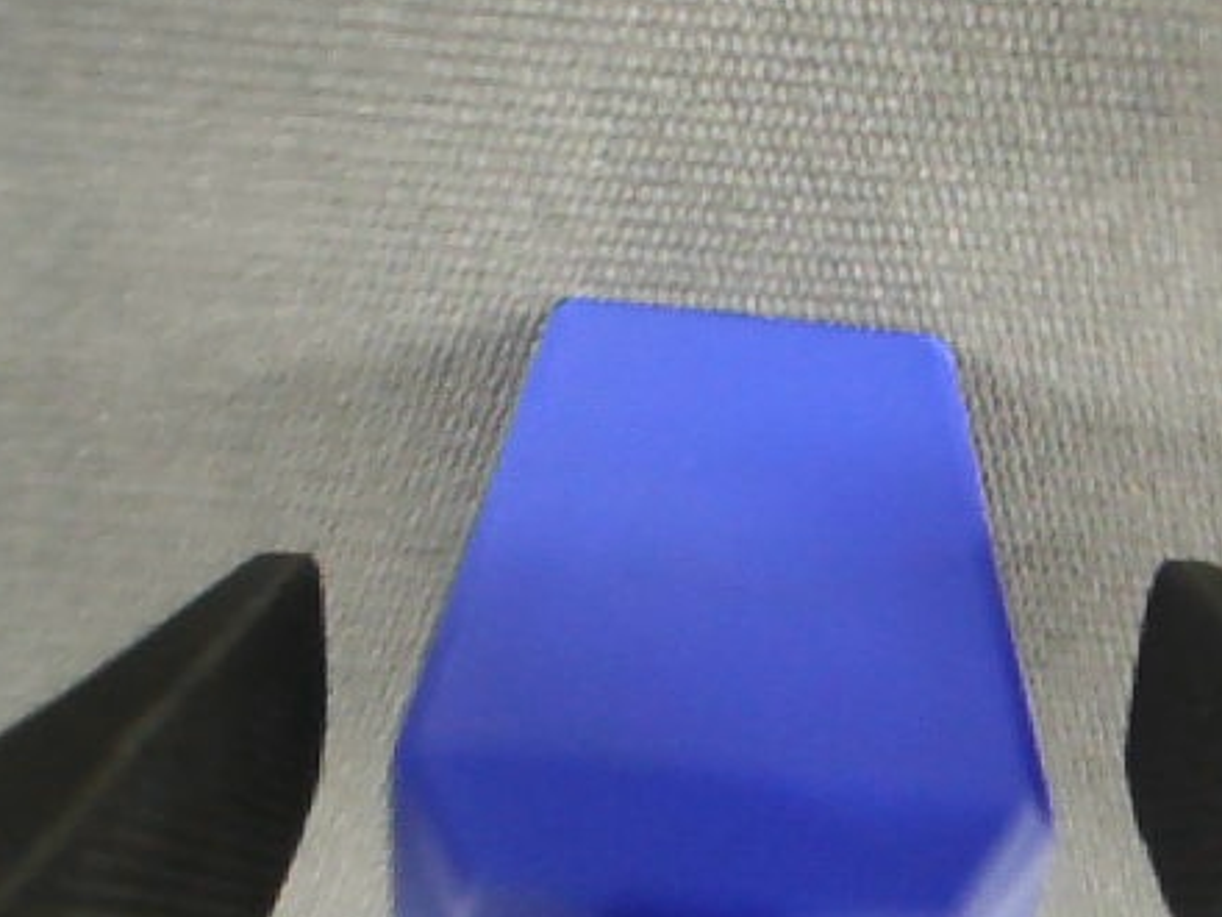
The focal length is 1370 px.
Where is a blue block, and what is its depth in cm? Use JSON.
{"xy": [720, 779], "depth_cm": 9.2}
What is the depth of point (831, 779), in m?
0.092
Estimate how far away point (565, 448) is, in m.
0.121
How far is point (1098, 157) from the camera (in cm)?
14.1
